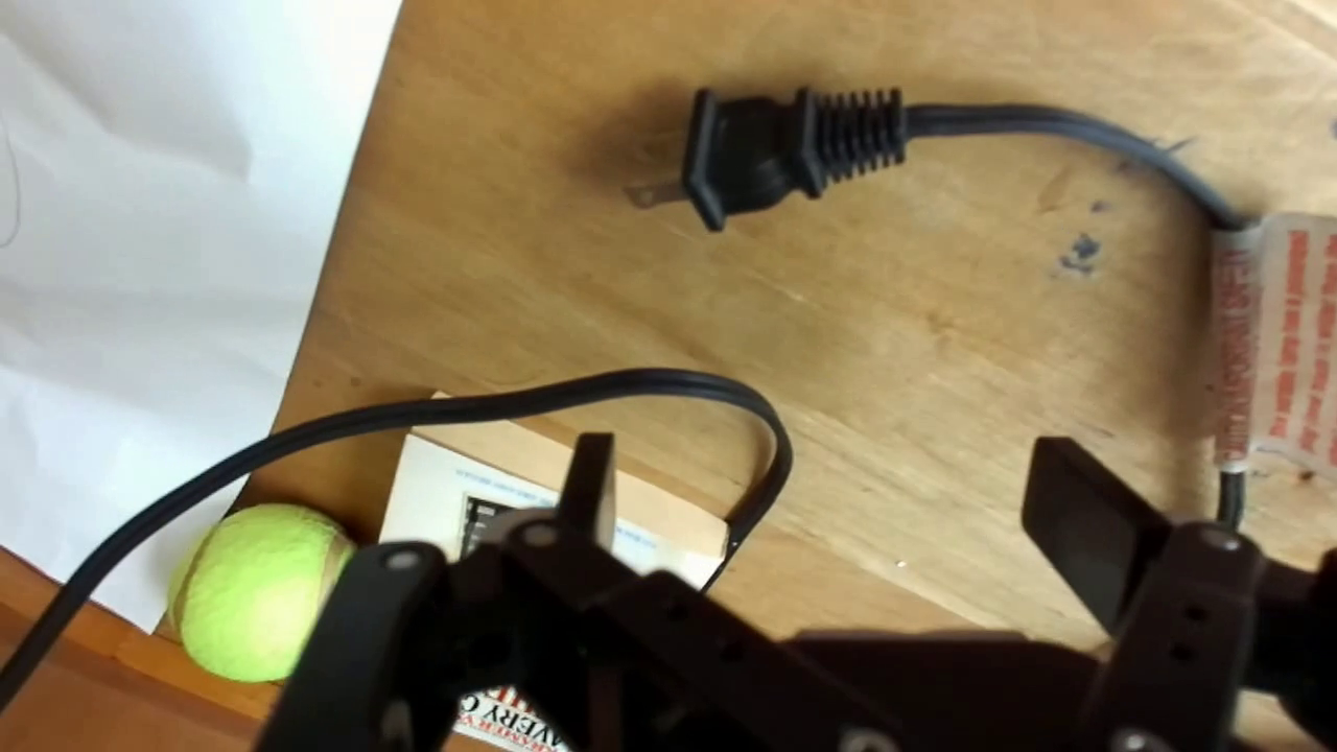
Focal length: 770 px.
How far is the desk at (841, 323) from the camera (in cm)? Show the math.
Physical size: about 24.3 cm
Edges: (309, 323), (1205, 323)
Apparent size = 1205 - 309 = 896 px
Distance from the camera = focal length * physical size / apparent size = 770 * 24.3 / 896 = 20.9 cm
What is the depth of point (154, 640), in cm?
38.7
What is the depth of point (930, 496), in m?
0.228
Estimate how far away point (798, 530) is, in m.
0.249
